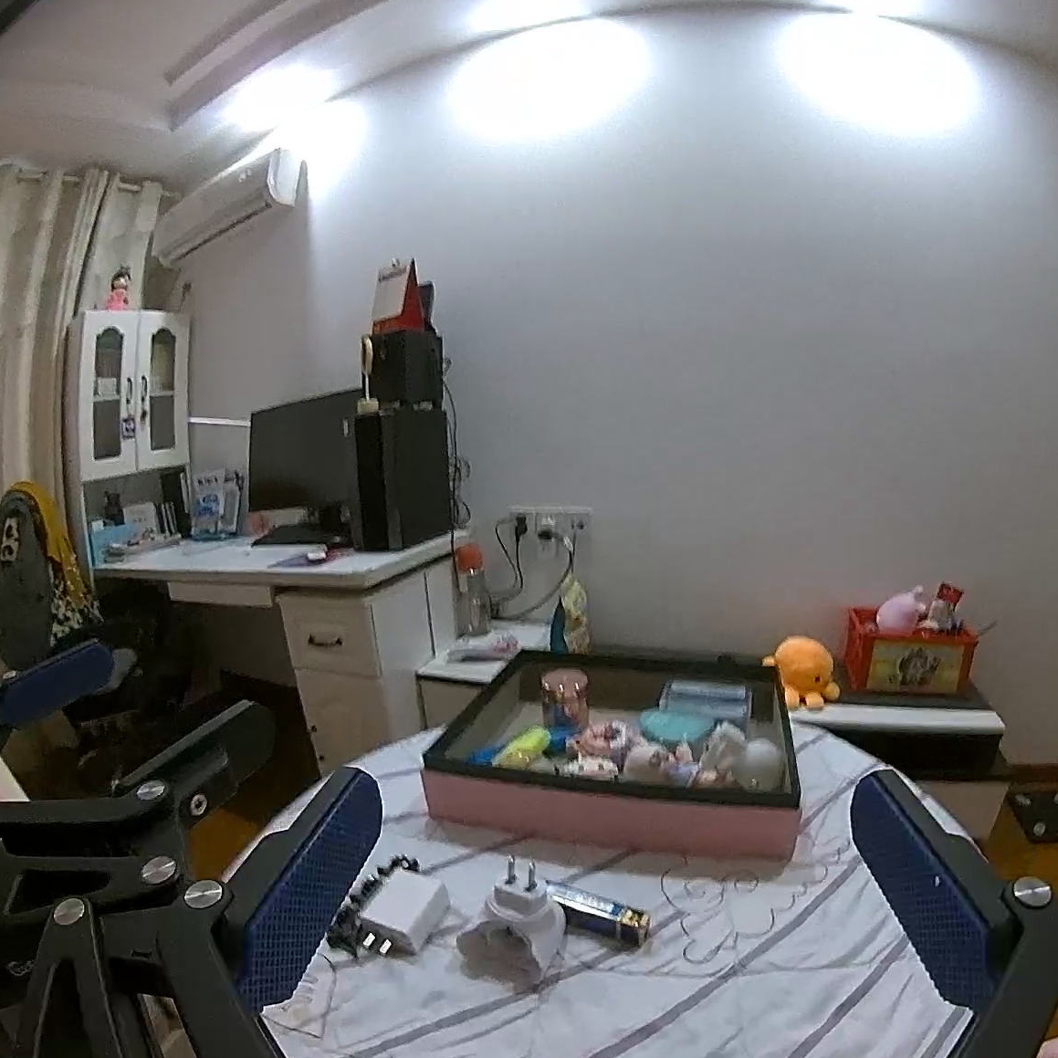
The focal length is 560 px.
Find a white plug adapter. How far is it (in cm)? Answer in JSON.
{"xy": [514, 929], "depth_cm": 26.7}
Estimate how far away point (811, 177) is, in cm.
111.2
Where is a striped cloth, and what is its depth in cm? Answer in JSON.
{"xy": [715, 1011], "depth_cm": 23.9}
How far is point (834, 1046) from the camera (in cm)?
20.4
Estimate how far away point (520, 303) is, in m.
1.398
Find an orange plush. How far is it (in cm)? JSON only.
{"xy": [806, 669], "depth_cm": 121.2}
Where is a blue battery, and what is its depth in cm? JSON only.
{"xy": [598, 906], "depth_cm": 30.3}
